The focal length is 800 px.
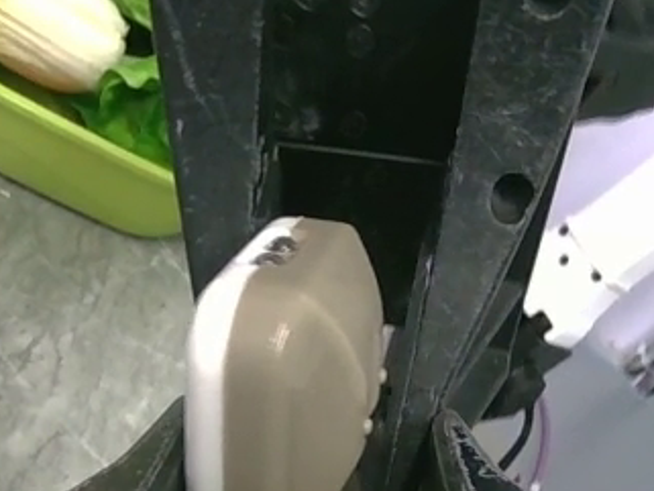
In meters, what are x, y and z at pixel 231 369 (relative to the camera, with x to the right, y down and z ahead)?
(-0.012, 0.015, 0.096)

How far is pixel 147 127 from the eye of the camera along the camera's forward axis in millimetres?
545

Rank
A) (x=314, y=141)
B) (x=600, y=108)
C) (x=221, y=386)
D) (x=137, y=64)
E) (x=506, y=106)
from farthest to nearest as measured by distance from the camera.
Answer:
(x=137, y=64), (x=600, y=108), (x=314, y=141), (x=506, y=106), (x=221, y=386)

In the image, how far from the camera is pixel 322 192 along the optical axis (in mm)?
173

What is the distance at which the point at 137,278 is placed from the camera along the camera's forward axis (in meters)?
0.552

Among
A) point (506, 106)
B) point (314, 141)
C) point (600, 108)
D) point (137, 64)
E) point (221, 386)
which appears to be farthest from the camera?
point (137, 64)

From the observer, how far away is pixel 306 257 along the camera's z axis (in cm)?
11.6

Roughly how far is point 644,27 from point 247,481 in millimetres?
210

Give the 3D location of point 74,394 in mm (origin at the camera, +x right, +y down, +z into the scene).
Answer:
(-146, 86, 461)

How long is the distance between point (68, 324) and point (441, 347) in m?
0.401

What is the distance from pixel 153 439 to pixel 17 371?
368 millimetres

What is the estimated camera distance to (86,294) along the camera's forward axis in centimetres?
51.9

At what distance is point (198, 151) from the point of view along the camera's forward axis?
0.143 meters

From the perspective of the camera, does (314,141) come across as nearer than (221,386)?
No

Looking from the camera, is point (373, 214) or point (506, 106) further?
point (373, 214)

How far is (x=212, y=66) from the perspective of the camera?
0.461 feet

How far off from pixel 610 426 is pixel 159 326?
0.441 meters

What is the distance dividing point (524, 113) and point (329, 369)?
0.058m

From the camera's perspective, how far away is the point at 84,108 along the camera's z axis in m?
0.549

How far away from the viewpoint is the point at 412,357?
0.449ft

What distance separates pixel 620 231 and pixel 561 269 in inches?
1.61

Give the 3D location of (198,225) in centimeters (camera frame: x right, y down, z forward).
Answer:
(-2.3, -0.3, 14.5)

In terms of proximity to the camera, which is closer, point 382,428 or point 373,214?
point 382,428
